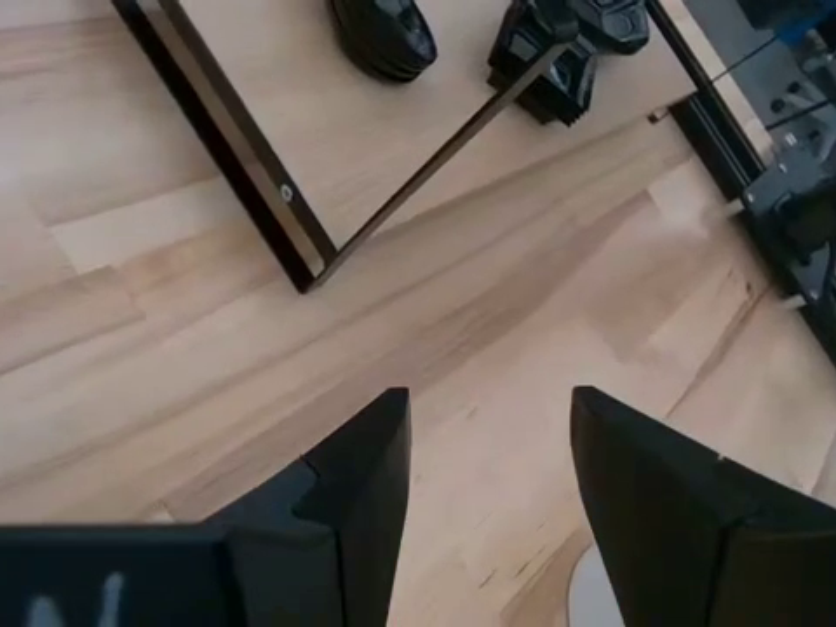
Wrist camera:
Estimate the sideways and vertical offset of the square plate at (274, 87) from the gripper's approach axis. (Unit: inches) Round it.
left by 3 in, up by 3 in
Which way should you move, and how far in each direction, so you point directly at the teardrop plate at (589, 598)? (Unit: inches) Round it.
right by 3 in, down by 7 in
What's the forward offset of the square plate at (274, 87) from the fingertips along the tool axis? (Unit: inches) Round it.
about 7 in
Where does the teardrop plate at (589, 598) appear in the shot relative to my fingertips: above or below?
below
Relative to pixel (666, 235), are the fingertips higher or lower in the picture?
lower
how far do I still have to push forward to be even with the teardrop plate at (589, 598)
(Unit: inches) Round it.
about 5 in
